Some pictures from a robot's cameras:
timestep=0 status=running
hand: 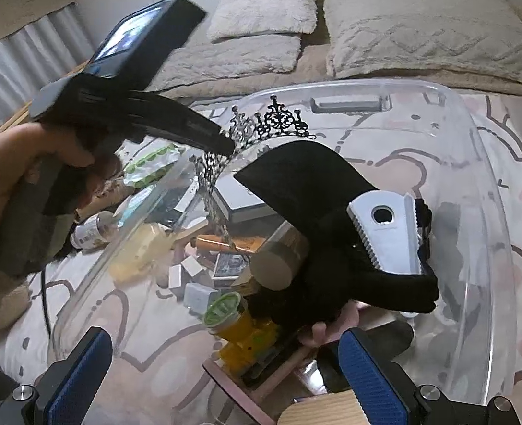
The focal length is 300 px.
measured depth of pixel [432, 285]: 20.7 centimetres
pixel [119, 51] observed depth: 14.6 centimetres
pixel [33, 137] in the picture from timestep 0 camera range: 11.7 centimetres
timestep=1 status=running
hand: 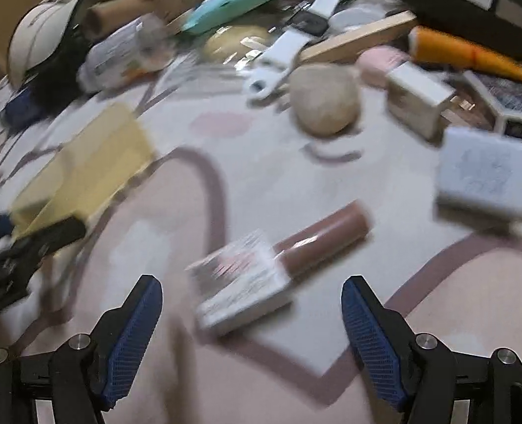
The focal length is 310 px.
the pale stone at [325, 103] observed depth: 17.4 centimetres
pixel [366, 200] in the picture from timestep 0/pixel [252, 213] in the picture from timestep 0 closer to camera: pixel [366, 200] in the picture from timestep 0
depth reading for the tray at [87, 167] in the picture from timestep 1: 17.5 centimetres
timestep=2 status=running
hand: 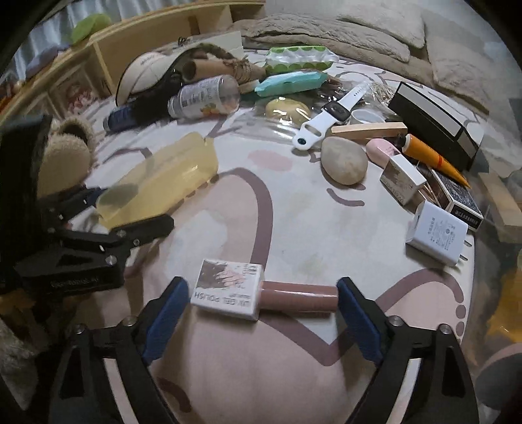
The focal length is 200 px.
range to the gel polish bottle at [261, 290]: 10.8 centimetres
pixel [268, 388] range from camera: 8.7 centimetres
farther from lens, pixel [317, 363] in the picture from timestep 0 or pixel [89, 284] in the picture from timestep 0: pixel [317, 363] in the picture from timestep 0
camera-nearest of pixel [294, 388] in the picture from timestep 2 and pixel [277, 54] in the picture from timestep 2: pixel [294, 388] in the picture from timestep 2
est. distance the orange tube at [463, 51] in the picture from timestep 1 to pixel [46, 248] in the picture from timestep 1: 28.7 centimetres
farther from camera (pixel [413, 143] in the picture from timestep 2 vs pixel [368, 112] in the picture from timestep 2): pixel [368, 112] in the picture from timestep 2
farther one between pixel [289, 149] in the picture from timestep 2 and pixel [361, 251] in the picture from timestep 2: pixel [289, 149] in the picture from timestep 2
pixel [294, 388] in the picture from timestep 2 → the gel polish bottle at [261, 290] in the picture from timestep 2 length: 6.5 centimetres
